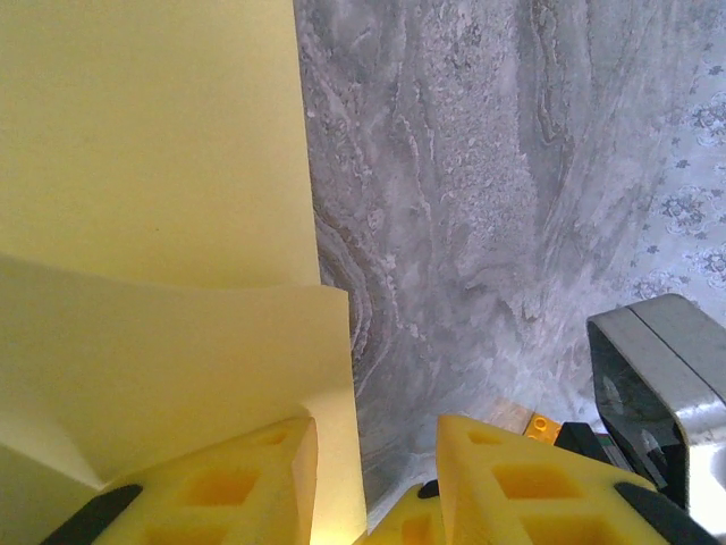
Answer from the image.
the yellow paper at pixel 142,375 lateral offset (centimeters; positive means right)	-3
